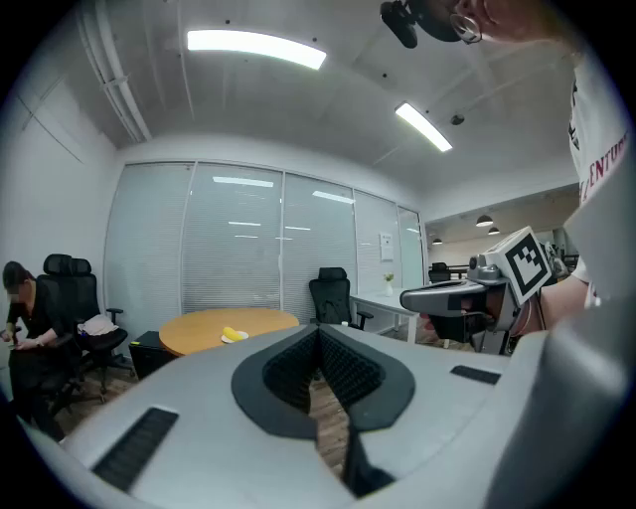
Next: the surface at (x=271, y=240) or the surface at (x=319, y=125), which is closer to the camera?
The surface at (x=271, y=240).

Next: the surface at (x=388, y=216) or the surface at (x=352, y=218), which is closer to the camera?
The surface at (x=352, y=218).

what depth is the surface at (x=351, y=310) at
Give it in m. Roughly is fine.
Roughly 1.9 meters.

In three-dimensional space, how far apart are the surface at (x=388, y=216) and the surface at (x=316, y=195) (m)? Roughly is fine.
Roughly 1.4 meters.

